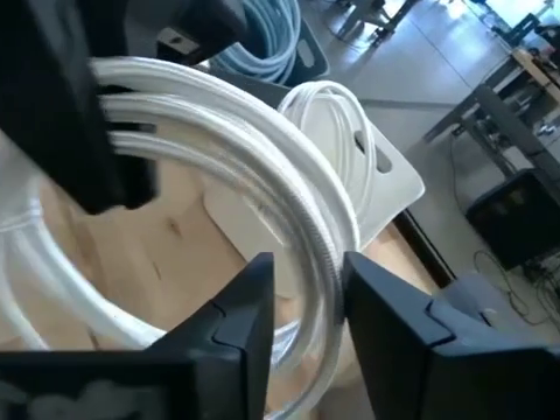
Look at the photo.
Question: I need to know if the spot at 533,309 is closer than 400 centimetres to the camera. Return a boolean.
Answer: true

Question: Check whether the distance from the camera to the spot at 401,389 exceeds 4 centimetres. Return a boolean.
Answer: true

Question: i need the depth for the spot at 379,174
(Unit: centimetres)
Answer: 40.3 centimetres

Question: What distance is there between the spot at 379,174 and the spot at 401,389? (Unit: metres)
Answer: 0.347 metres

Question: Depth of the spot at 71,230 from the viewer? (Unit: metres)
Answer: 0.257 metres

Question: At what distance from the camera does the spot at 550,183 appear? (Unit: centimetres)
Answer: 239.9 centimetres

